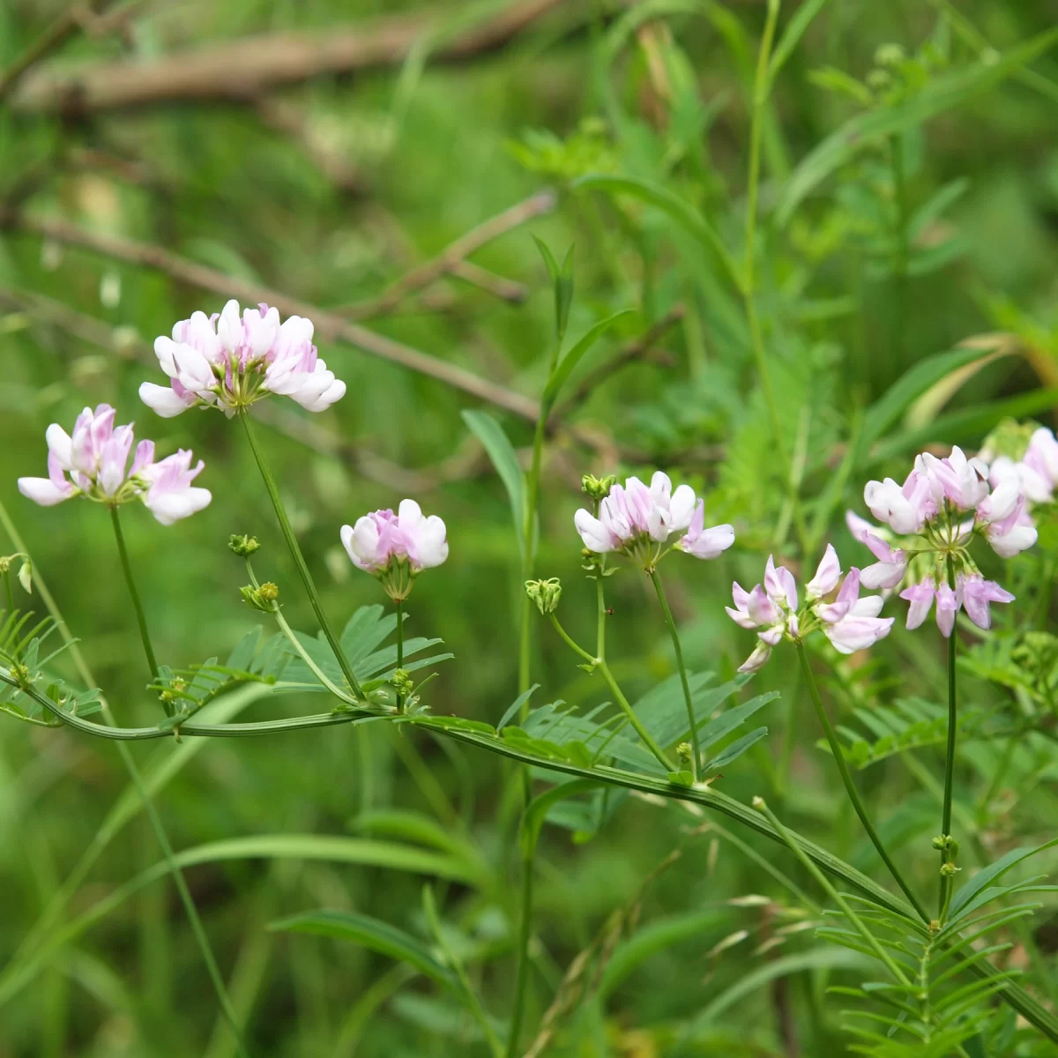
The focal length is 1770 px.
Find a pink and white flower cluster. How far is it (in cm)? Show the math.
Location: (239, 361)
Edges: (139, 387), (324, 361)
Apparent size = √((324 - 139)² + (387 - 361)²) = 187 px
Real size ≈ 2.8 cm
Depth = focal length · real size / apparent size = 1770 · 2.8 / 187 = 26.5 cm
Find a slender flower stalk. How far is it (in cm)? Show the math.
Location: (948, 762)
Edges: (942, 920), (951, 562)
Apparent size = √((951 - 942)² + (920 - 562)²) = 358 px
Real size ≈ 5.3 cm
Depth = focal length · real size / apparent size = 1770 · 5.3 / 358 = 26.2 cm
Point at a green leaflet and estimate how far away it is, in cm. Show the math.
Location: (370, 938)
Edges: (275, 921), (457, 980)
Apparent size = √((457 - 275)² + (980 - 921)²) = 191 px
Real size ≈ 3.4 cm
Depth = focal length · real size / apparent size = 1770 · 3.4 / 191 = 31.5 cm
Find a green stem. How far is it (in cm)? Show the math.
Location: (523, 684)
Edges: (512, 1054), (555, 351)
Apparent size = √((555 - 512)² + (1054 - 351)²) = 704 px
Real size ≈ 12.3 cm
Depth = focal length · real size / apparent size = 1770 · 12.3 / 704 = 30.9 cm
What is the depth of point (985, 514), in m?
0.26
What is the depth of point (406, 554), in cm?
25.9
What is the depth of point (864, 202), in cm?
41.7
